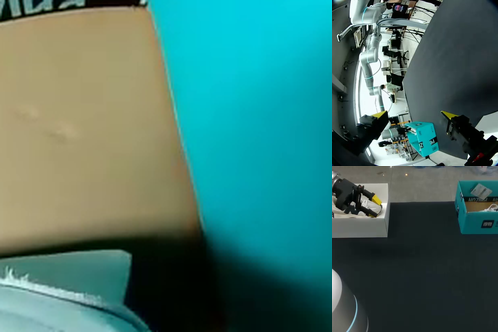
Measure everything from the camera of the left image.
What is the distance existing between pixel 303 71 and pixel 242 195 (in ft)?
0.219

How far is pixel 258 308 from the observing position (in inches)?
5.60

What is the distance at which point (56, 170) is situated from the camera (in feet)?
0.610

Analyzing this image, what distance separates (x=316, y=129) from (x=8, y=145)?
16.2 cm

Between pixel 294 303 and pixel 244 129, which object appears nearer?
pixel 294 303

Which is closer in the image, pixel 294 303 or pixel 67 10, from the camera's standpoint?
pixel 294 303

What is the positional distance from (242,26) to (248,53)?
1.2cm

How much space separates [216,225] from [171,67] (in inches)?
3.97

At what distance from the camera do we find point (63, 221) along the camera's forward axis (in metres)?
0.179

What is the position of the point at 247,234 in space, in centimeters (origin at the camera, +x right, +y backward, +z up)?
(3.6, -14.6, -3.0)

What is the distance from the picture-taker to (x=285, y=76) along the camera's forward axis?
10.5 cm

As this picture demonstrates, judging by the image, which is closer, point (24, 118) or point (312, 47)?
point (312, 47)

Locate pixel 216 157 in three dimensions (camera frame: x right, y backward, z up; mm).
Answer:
(25, -166, 5)

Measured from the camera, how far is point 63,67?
0.671 feet

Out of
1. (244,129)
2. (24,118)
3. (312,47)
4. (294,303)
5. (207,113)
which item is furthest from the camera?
(24,118)

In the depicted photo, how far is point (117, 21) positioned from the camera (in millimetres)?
222

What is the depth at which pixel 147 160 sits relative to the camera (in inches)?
7.82

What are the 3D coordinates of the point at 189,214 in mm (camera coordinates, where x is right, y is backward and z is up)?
(14, -195, -28)

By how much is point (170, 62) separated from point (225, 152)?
3.28 inches

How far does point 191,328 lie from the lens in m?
0.175

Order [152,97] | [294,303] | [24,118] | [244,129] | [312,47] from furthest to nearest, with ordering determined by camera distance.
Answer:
[152,97] > [24,118] > [244,129] > [294,303] > [312,47]

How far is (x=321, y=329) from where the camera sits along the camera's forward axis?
98 millimetres
